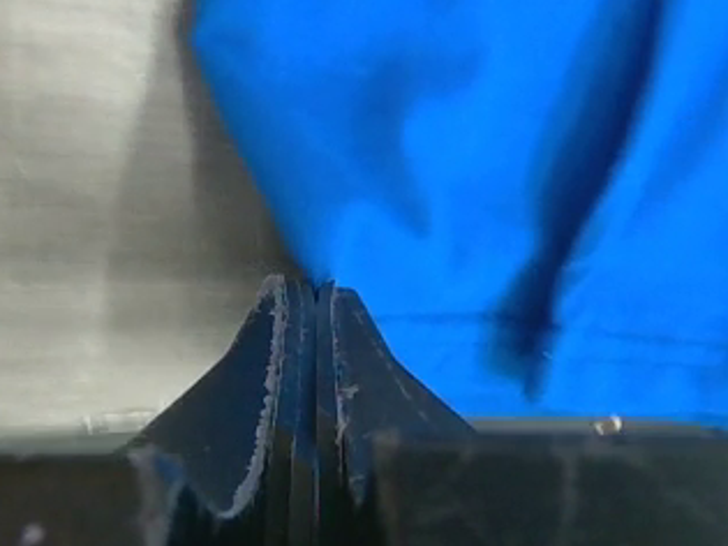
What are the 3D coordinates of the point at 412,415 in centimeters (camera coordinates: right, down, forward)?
(0.5, 1.4, 9.1)

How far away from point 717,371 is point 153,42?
0.16 metres

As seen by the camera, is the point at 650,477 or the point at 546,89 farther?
the point at 546,89

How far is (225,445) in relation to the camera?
0.08m

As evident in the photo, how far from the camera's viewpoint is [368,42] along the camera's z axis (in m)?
0.17

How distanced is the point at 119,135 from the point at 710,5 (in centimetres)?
14.3

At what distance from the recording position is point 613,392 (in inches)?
8.77

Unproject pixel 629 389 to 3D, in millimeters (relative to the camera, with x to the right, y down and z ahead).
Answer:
(64, 28, 225)

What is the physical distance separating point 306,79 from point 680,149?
10.1cm

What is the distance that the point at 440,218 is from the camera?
188mm

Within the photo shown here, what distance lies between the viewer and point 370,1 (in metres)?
0.17

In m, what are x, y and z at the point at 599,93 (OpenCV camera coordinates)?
(0.053, -0.041, 0.205)

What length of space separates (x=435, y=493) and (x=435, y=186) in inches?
6.07

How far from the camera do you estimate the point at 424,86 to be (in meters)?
0.18

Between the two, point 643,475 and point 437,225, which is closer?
point 643,475

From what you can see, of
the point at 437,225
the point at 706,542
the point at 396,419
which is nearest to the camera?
the point at 706,542

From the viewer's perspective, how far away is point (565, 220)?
20.8cm

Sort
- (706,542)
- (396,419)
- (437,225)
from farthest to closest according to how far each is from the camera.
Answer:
(437,225)
(396,419)
(706,542)

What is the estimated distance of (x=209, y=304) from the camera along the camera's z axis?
7.28 inches

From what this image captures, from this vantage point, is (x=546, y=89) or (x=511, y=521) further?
(x=546, y=89)

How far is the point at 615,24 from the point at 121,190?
0.380 ft

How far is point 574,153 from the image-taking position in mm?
206

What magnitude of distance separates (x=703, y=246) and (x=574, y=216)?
1.60 inches
